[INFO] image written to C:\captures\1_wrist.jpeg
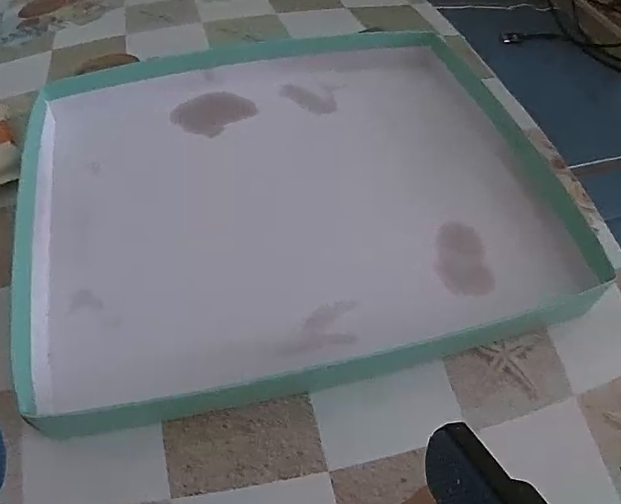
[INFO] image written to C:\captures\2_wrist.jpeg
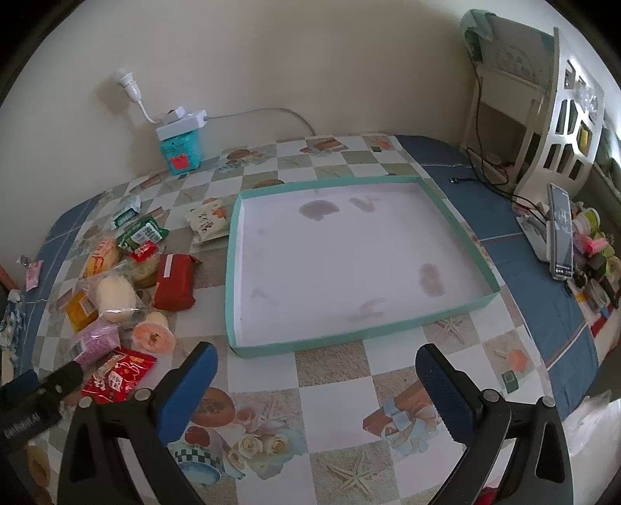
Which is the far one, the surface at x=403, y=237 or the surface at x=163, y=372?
surface at x=403, y=237
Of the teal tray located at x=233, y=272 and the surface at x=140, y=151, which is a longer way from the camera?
surface at x=140, y=151
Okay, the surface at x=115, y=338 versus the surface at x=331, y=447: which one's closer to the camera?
surface at x=331, y=447
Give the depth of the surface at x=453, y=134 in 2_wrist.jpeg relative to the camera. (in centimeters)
53.6
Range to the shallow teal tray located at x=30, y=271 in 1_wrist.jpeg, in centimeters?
22.2
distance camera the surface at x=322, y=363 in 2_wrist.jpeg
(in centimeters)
21.0
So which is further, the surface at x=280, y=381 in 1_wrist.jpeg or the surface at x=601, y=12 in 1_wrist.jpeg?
surface at x=601, y=12 in 1_wrist.jpeg
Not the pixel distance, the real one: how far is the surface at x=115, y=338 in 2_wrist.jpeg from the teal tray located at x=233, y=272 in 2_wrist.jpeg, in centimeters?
17.1
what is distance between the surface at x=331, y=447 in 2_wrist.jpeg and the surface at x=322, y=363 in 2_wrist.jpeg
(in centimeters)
7.9
